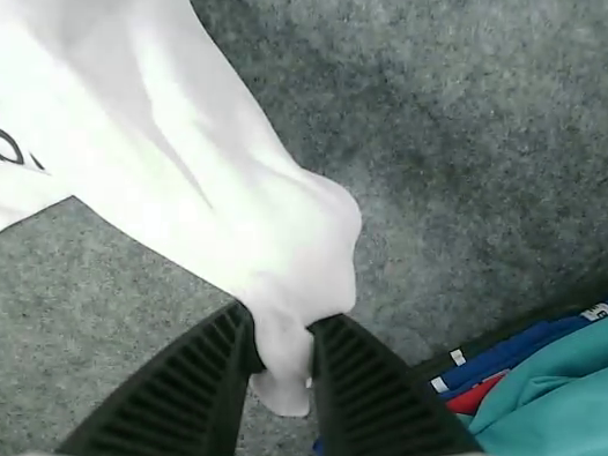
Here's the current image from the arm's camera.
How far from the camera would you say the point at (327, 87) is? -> approximately 19.5cm
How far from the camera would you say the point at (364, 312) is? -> approximately 23.0cm
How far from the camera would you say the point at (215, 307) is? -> approximately 22.7cm
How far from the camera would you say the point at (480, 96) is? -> approximately 19.8cm
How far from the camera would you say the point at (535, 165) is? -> approximately 20.8cm
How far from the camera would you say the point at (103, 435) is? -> approximately 8.4cm
